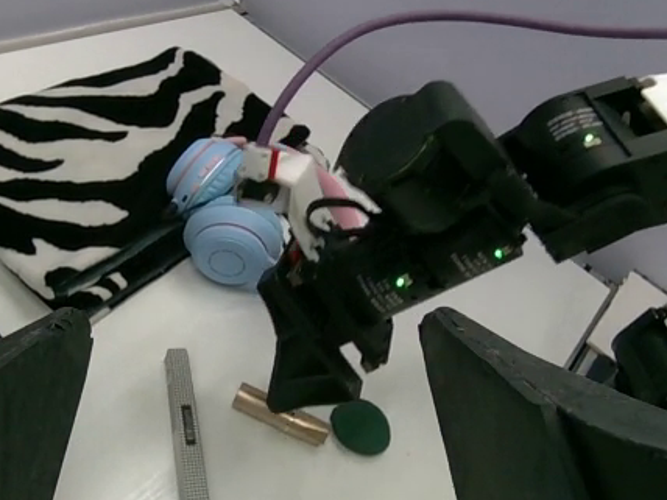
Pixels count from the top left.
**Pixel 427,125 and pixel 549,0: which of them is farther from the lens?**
pixel 549,0

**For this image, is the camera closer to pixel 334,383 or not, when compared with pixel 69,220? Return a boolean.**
True

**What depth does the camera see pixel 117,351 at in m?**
0.476 metres or so.

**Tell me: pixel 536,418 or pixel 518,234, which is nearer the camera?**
The nearer one is pixel 536,418.

